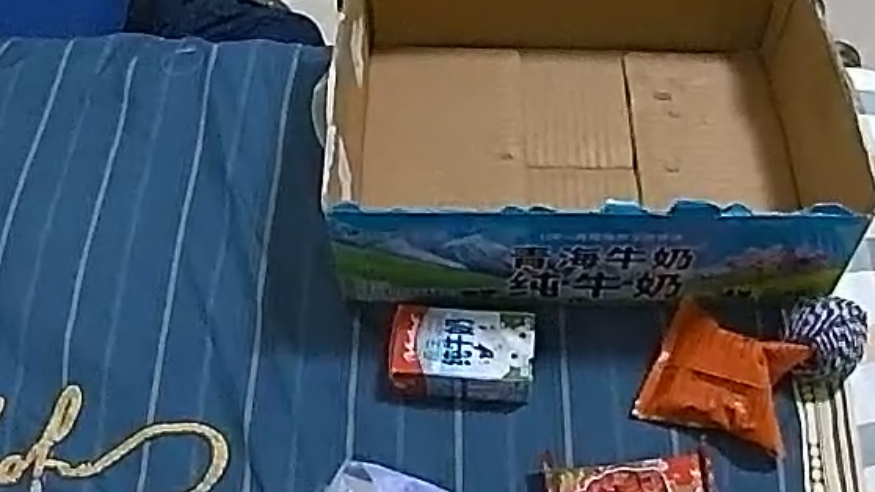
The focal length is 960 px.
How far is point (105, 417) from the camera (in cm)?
59.8
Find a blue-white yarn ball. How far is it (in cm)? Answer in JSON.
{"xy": [833, 334], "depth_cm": 55.4}
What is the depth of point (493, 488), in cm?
56.9
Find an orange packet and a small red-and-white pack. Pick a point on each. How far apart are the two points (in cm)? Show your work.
Orange packet: at (720, 378), depth ≈ 56.7 cm
Small red-and-white pack: at (461, 358), depth ≈ 58.5 cm
Offset across the image ≈ 15.9 cm
Depth offset = 58.5 − 56.7 = 1.8 cm
Total distance = √(offset across the image² + depth offset²) = √(15.9² + 1.8²) = 16.0 cm
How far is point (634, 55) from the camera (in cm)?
72.8
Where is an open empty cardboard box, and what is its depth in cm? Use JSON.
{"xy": [595, 127], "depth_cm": 69.8}
